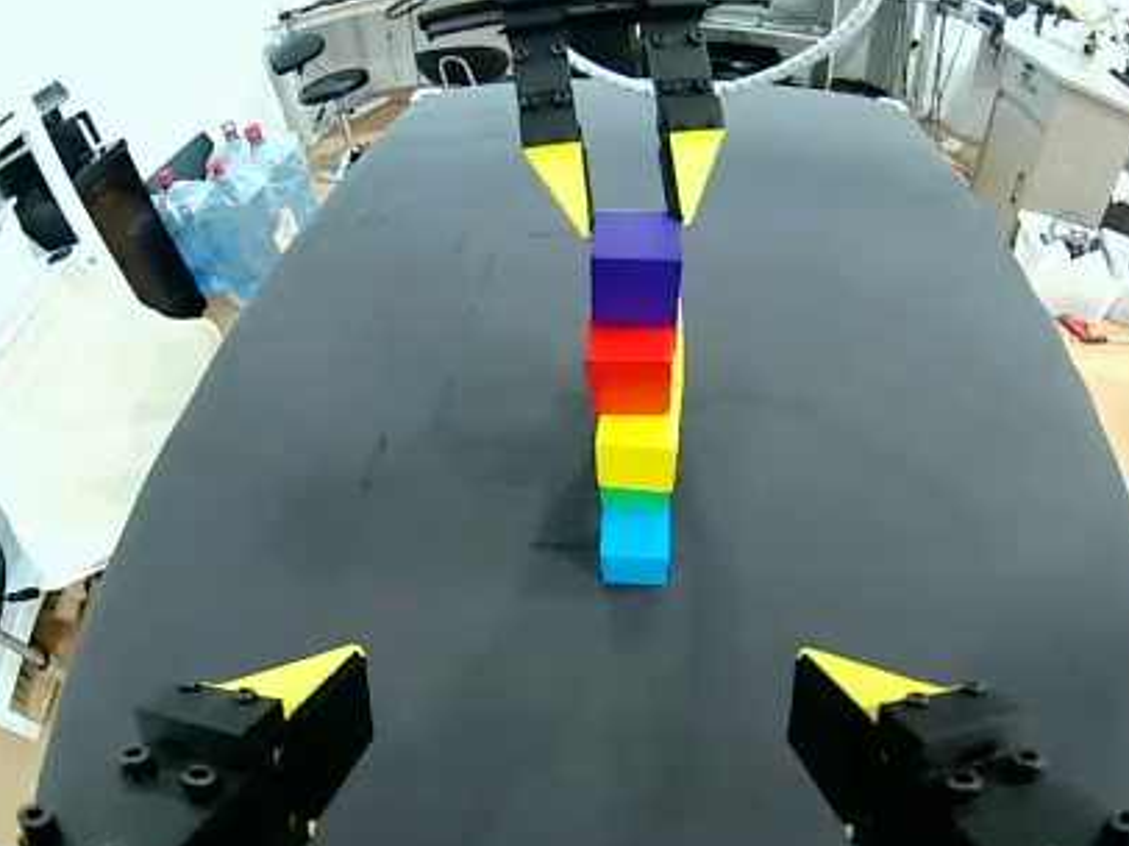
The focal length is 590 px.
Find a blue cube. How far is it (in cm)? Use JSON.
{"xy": [635, 535], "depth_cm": 25.4}
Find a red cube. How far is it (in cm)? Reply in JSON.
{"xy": [627, 360], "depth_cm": 19.6}
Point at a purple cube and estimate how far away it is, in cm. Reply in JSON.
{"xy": [635, 243], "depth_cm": 18.8}
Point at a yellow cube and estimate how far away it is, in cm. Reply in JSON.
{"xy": [635, 443], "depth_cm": 21.3}
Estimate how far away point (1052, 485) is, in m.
0.278
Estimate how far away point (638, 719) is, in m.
0.234
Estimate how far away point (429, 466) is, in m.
0.324
